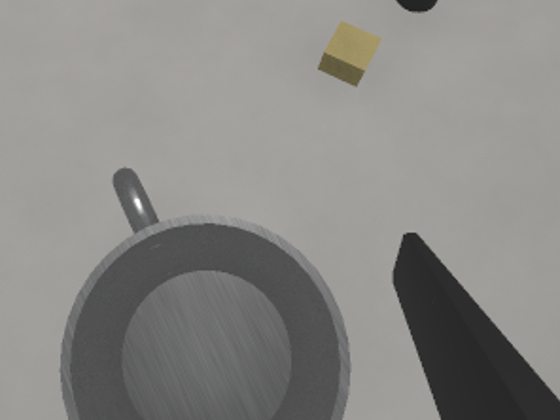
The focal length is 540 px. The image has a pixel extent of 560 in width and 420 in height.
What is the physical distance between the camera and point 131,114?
288mm

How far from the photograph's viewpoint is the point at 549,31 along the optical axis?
0.333m

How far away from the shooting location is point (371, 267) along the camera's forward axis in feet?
0.930

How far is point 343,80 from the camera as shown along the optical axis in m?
0.308
